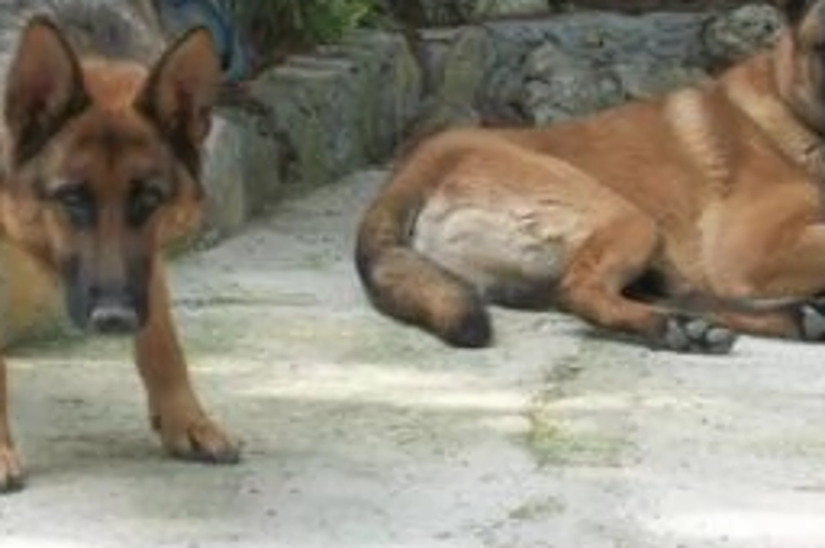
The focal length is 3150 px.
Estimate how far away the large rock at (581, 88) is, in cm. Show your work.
Endpoints: (520, 93), (629, 94)
Physical size ≈ 38.0 cm
Size in the image = √((629 − 520)² + (94 − 93)²) = 109 px
Depth = focal length × physical size / size in the image = 3150 × 38.0 / 109 = 1098.2 cm
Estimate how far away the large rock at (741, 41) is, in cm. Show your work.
Endpoints: (701, 58), (783, 19)
Physical size ≈ 32.3 cm
Size in the image = √((783 − 701)² + (58 − 19)²) = 91 px
Depth = focal length × physical size / size in the image = 3150 × 32.3 / 91 = 1118.1 cm
